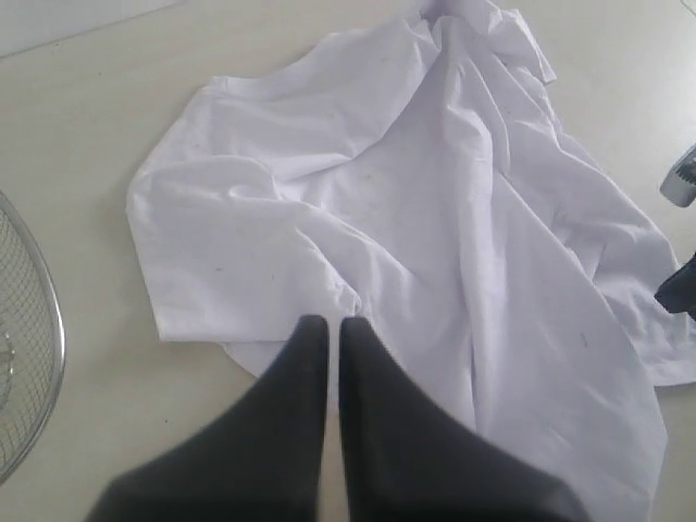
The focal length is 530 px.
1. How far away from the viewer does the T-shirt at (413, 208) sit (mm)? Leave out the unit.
517
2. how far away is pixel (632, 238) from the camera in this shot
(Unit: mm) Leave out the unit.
528
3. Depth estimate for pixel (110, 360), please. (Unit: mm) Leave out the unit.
410
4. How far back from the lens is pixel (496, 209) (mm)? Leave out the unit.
532
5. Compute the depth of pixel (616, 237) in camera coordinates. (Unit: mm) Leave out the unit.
530
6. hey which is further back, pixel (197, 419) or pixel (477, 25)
pixel (477, 25)
